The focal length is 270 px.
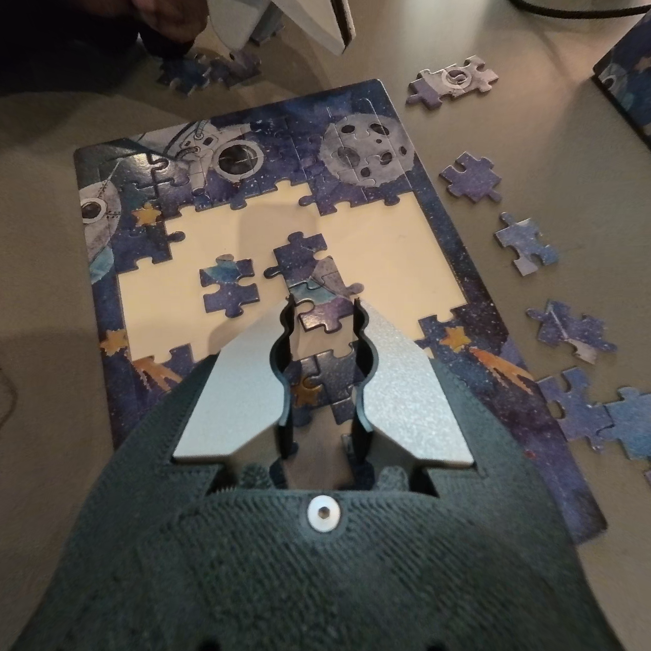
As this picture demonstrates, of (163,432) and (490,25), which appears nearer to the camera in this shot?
(163,432)

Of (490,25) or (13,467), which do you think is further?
(490,25)

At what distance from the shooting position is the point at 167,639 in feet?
0.122

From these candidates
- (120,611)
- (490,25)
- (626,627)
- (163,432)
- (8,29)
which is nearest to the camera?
(120,611)

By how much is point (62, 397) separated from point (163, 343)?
56mm

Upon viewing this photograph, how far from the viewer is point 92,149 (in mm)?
182

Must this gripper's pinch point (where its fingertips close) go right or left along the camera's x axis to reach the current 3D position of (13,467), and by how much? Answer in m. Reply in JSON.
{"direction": "left", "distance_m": 0.153}

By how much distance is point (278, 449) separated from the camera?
72mm

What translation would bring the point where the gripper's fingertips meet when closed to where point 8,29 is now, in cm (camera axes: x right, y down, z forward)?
(-20.1, -17.3, 2.1)

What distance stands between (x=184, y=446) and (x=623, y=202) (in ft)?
0.903

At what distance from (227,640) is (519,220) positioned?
0.221 metres

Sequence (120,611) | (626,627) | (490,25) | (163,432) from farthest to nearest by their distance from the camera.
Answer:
(490,25), (626,627), (163,432), (120,611)

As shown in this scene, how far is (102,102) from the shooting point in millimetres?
191

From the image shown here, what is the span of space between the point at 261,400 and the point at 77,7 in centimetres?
27.9

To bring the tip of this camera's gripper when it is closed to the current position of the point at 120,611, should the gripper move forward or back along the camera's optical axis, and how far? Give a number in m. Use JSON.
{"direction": "back", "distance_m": 0.113}

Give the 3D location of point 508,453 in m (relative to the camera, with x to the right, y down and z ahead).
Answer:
(0.043, 0.030, 0.064)

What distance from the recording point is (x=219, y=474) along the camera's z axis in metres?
0.060

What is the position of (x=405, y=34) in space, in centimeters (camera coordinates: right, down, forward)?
(6.2, -22.7, 21.3)

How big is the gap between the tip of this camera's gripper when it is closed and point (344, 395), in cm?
5.3

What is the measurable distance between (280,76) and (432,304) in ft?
0.657

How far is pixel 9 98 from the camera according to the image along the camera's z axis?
0.628 feet

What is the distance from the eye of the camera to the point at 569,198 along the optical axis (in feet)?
0.582

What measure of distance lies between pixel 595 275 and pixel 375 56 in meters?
0.218

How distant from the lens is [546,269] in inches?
6.49

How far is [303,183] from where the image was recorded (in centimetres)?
17.8

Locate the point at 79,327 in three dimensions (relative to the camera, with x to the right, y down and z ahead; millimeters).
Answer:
(-136, 1, 152)

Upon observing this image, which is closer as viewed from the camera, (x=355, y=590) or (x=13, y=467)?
(x=355, y=590)
